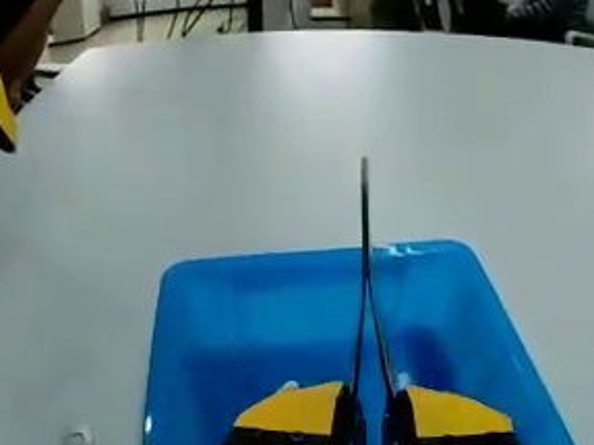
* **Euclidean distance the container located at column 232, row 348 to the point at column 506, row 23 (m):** 2.077
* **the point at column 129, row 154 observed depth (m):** 0.338
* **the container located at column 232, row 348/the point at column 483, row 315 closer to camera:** point at column 483, row 315
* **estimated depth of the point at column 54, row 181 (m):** 0.310
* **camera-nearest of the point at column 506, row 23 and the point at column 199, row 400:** point at column 199, row 400
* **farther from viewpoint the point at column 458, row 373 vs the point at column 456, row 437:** point at column 458, row 373
